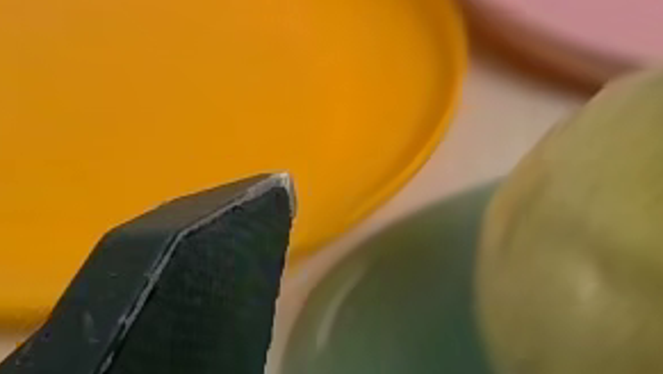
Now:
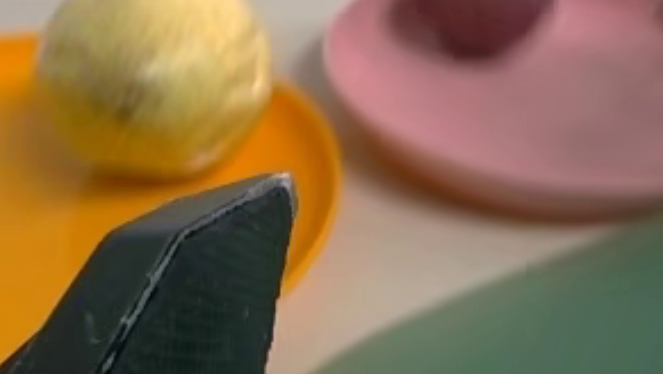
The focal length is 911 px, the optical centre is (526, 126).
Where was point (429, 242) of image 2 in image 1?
[517, 119]
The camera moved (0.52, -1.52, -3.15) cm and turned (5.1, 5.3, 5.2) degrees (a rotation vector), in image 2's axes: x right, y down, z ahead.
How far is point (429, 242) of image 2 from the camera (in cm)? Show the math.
Match in image 1: (517, 119)
Lens distortion: small
Without the rotation = (517, 119) rotated by (-5.1, -5.3, -5.2) degrees = (435, 205)
Disparity in y = 205 - 242 = -37 px
Pixels from centre = 205 - 126 = 79 px
Depth = (focal length · move down - pixels from centre · move ahead) / disparity = (911 · (-1.52) - 79 · (-3.15)) / (-37) = (-1384.72 - (-248.85)) / (-37) = -1135.87 / (-37) = 30.7 cm
